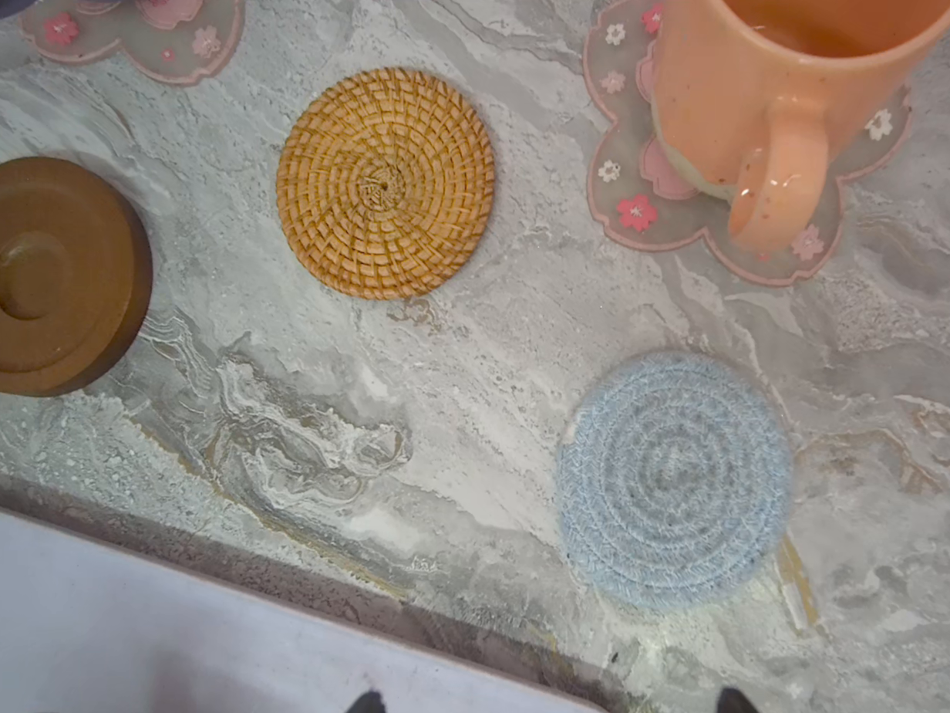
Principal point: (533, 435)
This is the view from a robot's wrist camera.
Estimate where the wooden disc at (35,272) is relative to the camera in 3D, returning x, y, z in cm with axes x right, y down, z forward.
(-25.0, -7.1, 25.6)

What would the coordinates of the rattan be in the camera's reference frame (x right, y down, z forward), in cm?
(-7.6, -11.1, 25.2)

